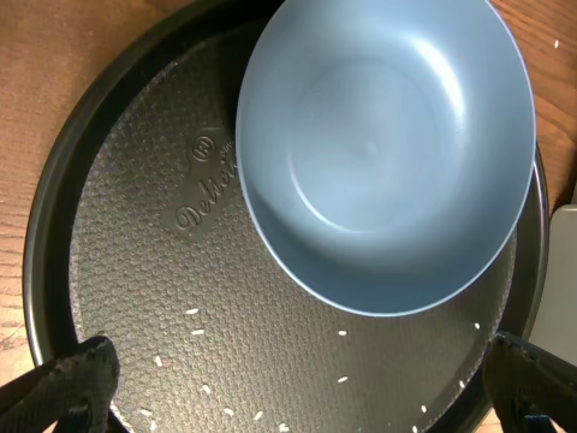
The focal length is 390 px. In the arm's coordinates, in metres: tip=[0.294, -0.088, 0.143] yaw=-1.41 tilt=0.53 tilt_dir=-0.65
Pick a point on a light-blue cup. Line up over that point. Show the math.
Light-blue cup: at (386, 144)
Where the gripper would land: (201, 250)
Error right in the picture ~ 0.124 m
Error up in the picture ~ 0.067 m
Picture right, in the arm's axes = (cos(yaw), sin(yaw)) = (cos(-1.41), sin(-1.41)) = (0.160, -0.987)
Picture up, in the arm's axes = (-sin(yaw), cos(yaw)) = (0.987, 0.160)
Move = error right * picture right + error up * picture up = 0.124 * (0.160, -0.987) + 0.067 * (0.987, 0.160) = (0.086, -0.112) m
Goal = tip + move = (0.294, -0.088) + (0.086, -0.112) = (0.380, -0.200) m
Distance to move = sqrt(0.086**2 + (-0.112)**2) = 0.141 m
Lined up before moving (within 0.02 m)? 0.141 >= 0.02, so no
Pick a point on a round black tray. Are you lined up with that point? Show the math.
Round black tray: at (172, 31)
Where the gripper would land: (201, 250)
Error right in the picture ~ -0.017 m
Error up in the picture ~ 0.116 m
Picture right, in the arm's axes = (cos(yaw), sin(yaw)) = (cos(-1.41), sin(-1.41)) = (0.160, -0.987)
Picture up, in the arm's axes = (-sin(yaw), cos(yaw)) = (0.987, 0.160)
Move = error right * picture right + error up * picture up = -0.017 * (0.160, -0.987) + 0.116 * (0.987, 0.160) = (0.112, 0.035) m
Goal = tip + move = (0.294, -0.088) + (0.112, 0.035) = (0.406, -0.053) m
Distance to move = sqrt(0.112**2 + 0.035**2) = 0.117 m
Lined up (within 0.02 m)? 0.117 >= 0.02, so no
